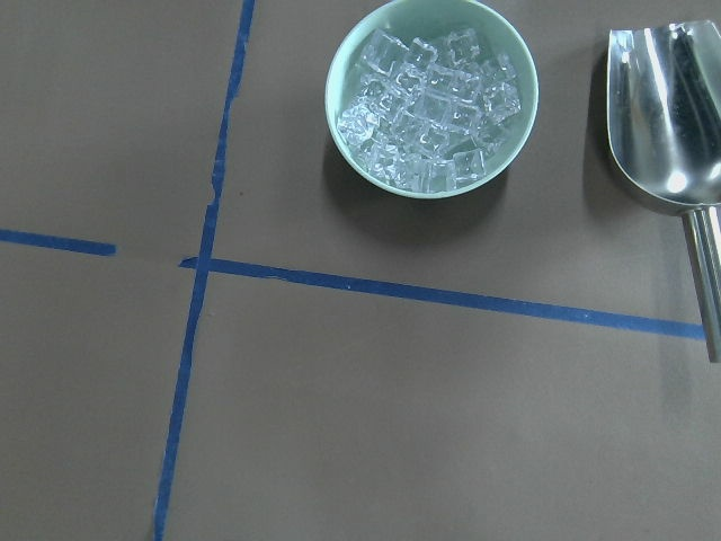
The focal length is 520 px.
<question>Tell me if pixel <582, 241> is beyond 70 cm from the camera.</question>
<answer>no</answer>
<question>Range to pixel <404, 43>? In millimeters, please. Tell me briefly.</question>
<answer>The estimated depth of pixel <404, 43> from the camera is 361 mm.</answer>
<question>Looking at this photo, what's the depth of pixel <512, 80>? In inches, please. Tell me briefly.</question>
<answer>The distance between the lens and pixel <512, 80> is 13.8 in.</answer>
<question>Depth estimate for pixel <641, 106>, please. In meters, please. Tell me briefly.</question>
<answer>Pixel <641, 106> has a depth from the camera of 0.361 m.</answer>
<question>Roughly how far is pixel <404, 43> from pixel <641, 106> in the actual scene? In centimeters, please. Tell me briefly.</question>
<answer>The direct distance between pixel <404, 43> and pixel <641, 106> works out to 17.0 cm.</answer>
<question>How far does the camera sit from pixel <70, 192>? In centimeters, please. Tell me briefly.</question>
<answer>Looking through the camera, pixel <70, 192> is about 41.4 cm away.</answer>
